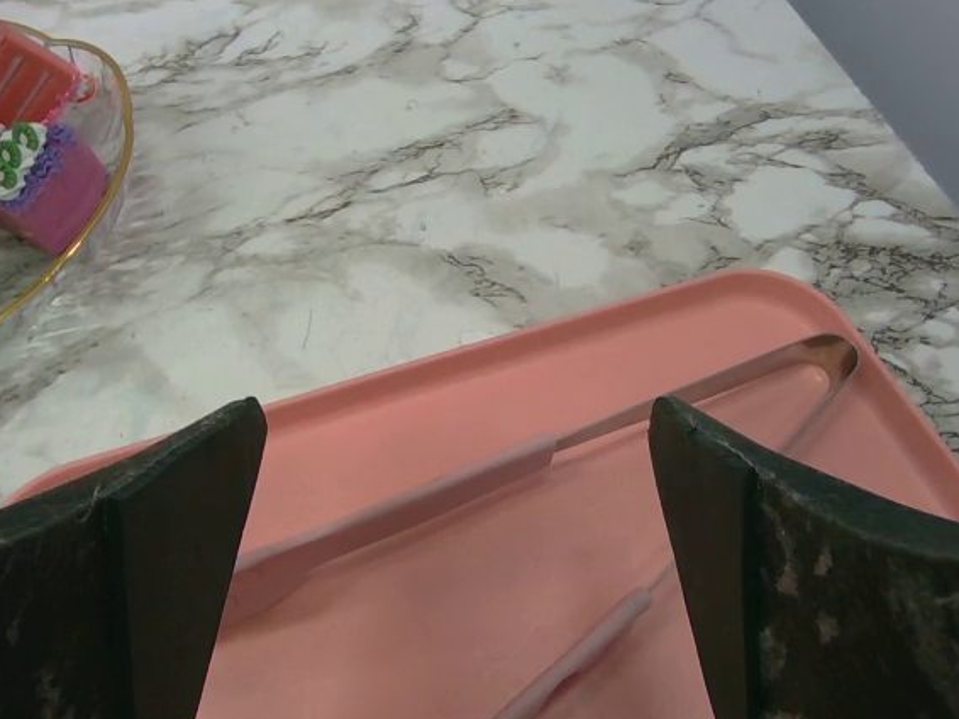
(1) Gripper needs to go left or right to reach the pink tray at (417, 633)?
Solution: left
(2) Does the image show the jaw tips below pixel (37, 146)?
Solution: yes
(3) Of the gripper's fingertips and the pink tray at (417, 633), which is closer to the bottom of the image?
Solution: the pink tray at (417, 633)
